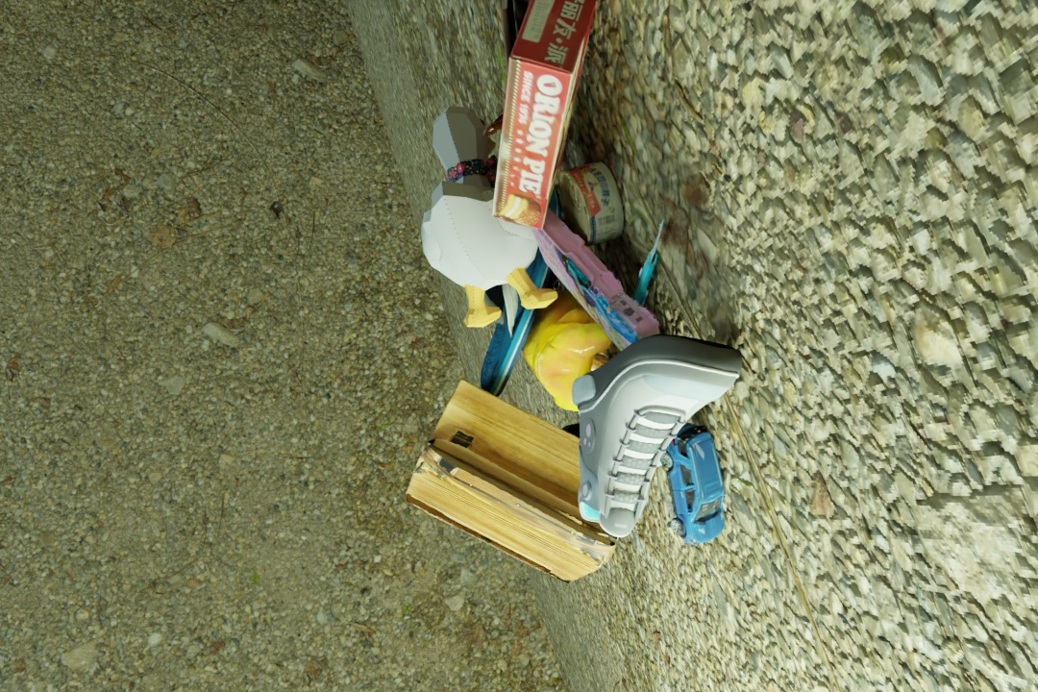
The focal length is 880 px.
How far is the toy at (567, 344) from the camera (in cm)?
113.8
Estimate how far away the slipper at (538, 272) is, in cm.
115.8
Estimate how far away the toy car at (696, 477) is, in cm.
86.7
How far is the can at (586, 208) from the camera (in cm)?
94.4
